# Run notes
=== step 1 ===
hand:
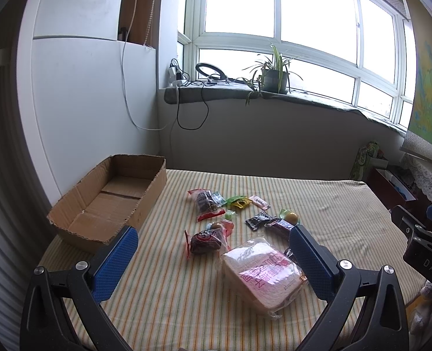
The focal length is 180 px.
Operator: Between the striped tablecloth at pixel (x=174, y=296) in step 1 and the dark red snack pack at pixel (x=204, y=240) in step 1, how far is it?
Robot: about 9.6 cm
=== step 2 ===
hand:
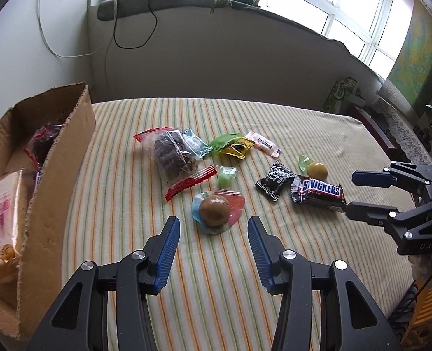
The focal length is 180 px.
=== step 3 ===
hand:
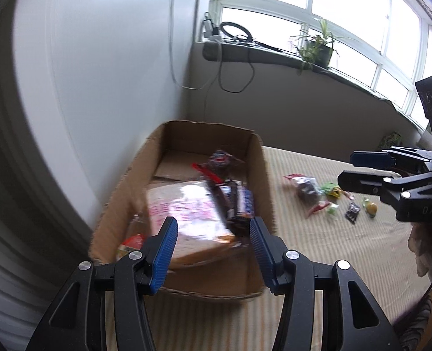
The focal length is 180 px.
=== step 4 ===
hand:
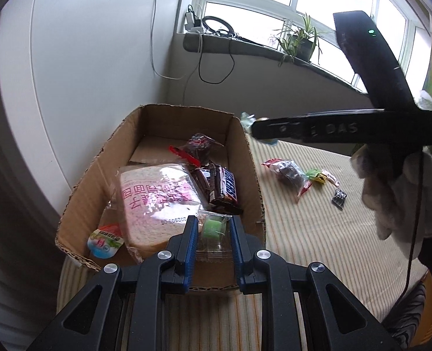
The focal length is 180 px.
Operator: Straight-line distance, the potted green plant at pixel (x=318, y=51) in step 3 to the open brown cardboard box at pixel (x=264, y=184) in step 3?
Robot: about 68.8 cm
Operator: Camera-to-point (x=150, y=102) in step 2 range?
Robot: about 23.9 cm
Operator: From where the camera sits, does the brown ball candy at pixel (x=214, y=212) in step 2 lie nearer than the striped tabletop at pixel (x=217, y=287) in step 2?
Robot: no
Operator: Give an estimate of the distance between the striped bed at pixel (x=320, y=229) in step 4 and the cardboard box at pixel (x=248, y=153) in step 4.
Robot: about 15.6 cm
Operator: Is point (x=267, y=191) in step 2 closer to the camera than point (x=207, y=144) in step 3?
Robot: yes
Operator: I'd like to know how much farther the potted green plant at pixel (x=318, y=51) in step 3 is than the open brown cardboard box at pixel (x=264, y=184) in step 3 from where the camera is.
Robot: about 28.5 cm
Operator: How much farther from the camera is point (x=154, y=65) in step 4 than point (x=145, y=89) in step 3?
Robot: 12.6 cm
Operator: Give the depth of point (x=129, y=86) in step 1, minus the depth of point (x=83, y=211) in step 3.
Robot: 35.8 cm
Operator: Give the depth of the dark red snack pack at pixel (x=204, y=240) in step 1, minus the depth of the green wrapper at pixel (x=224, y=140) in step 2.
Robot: 5.4 cm
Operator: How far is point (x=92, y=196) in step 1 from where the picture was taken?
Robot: about 34.5 cm
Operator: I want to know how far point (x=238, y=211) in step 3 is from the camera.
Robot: about 20.1 cm
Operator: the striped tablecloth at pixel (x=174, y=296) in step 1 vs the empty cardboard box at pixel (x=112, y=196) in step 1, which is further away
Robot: the empty cardboard box
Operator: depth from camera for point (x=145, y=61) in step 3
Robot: about 25.1 cm
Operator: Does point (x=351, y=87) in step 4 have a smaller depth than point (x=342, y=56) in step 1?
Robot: yes
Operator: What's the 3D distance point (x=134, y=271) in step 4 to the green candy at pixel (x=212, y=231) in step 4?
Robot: about 6.0 cm
